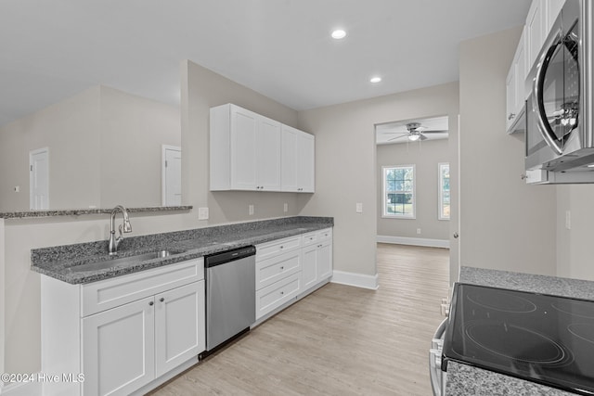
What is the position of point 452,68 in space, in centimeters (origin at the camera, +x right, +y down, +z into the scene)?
(171, -143, 317)

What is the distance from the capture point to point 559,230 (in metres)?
2.17

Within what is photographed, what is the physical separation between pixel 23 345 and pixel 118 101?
303 centimetres

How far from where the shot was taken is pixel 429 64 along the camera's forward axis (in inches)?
122

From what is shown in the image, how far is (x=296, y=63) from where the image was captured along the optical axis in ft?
10.0

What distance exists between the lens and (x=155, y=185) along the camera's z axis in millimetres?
4238

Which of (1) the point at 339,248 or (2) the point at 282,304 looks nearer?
(2) the point at 282,304

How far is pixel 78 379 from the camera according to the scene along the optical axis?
158 cm

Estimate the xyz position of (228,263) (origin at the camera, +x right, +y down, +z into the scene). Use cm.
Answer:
(-58, 56, 246)

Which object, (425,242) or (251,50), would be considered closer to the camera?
(251,50)

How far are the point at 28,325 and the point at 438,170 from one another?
7715mm

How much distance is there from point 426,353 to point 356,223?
2.07 meters

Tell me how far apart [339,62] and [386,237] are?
5.92 meters

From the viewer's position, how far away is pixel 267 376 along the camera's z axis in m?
2.11

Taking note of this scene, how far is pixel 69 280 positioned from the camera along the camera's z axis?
1.55 m

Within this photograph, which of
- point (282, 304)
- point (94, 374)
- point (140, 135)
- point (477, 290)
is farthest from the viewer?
point (140, 135)

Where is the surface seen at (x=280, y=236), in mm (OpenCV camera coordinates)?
(-178, 418, 3162)

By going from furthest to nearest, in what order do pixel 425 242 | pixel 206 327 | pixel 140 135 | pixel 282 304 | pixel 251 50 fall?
pixel 425 242 > pixel 140 135 > pixel 282 304 > pixel 251 50 > pixel 206 327

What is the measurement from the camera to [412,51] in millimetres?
2814

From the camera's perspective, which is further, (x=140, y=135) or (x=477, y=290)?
(x=140, y=135)

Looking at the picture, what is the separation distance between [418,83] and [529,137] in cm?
274

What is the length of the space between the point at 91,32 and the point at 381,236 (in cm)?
737

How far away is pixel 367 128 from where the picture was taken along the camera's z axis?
4148 millimetres
